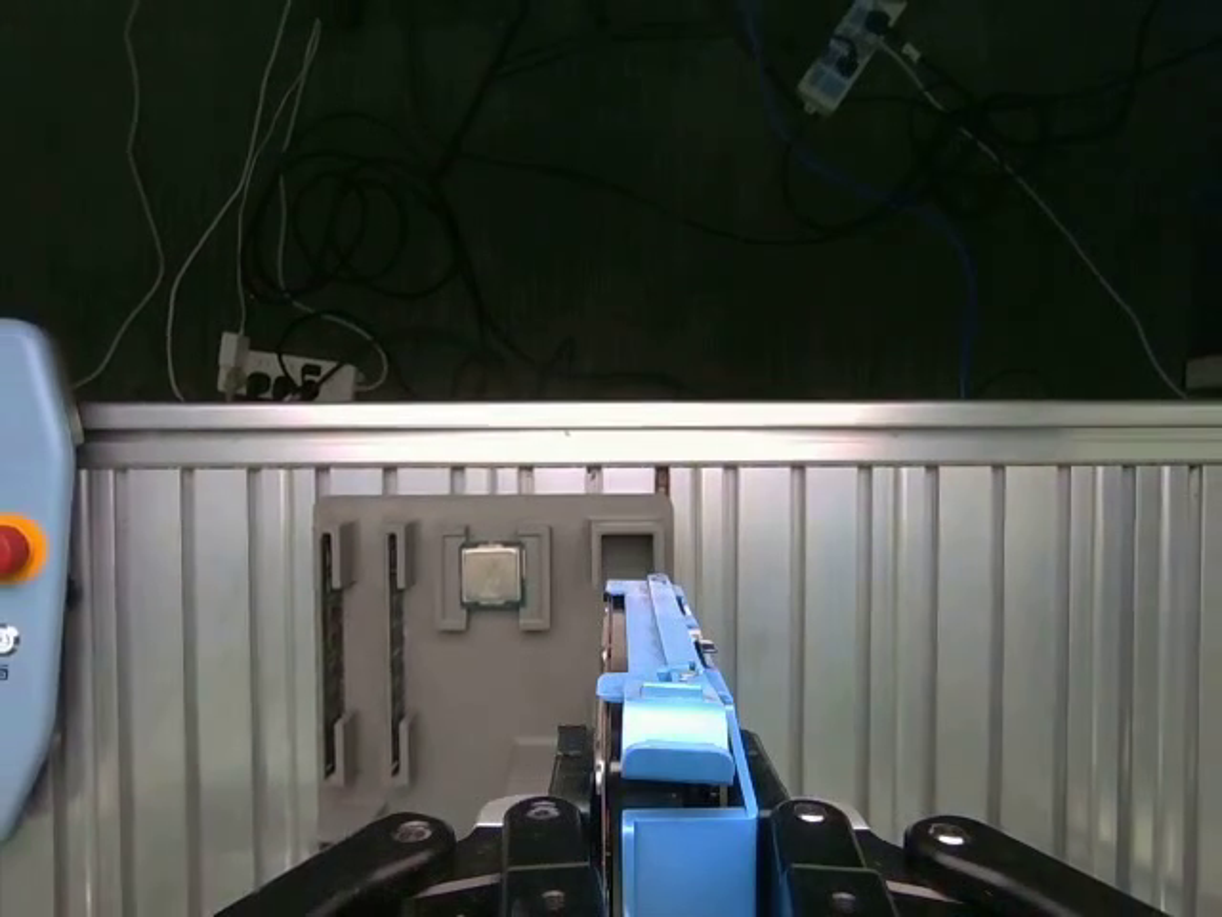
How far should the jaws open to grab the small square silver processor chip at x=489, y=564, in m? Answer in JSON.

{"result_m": 0.034}

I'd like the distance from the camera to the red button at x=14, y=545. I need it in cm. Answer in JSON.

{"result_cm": 39.3}

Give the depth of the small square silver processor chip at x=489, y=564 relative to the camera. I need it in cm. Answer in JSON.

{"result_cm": 42.3}

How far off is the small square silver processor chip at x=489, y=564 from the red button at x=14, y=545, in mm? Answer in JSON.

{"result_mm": 249}

